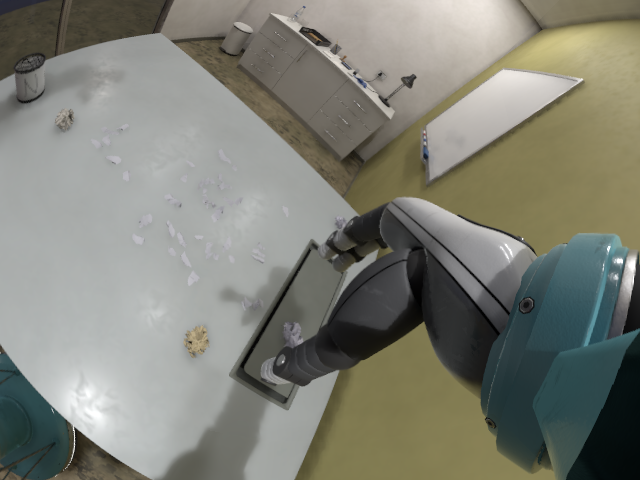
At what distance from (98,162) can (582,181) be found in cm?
111.7

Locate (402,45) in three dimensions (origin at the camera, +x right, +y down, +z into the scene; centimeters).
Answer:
(82.4, -194.3, 195.8)

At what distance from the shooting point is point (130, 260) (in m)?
0.399

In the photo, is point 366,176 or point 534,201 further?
point 366,176

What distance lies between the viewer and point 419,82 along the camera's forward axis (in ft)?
7.044

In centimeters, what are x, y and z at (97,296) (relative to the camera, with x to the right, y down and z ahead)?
(-39.6, 10.1, 32.8)

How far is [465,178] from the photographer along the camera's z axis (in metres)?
0.846

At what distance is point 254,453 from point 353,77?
2.638m

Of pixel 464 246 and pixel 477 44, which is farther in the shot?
pixel 477 44

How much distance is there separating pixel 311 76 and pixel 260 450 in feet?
8.583

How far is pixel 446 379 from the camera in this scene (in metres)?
0.385

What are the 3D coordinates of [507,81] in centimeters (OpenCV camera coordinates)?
(118.9, -100.5, 109.8)

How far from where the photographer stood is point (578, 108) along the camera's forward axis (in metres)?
0.465

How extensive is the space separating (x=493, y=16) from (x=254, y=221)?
9.462ft

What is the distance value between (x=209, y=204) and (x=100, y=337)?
0.385m

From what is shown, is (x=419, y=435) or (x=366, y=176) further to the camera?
(x=366, y=176)

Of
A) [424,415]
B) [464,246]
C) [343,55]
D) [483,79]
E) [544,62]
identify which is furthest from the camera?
[343,55]

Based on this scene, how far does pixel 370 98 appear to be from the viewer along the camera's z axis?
2.052 m

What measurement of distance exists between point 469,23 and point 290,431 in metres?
3.113

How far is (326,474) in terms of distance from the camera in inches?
14.85

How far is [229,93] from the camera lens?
79.9 centimetres

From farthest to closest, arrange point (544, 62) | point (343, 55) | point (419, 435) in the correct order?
point (343, 55) > point (544, 62) > point (419, 435)

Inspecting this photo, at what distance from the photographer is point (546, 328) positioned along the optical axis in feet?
0.105
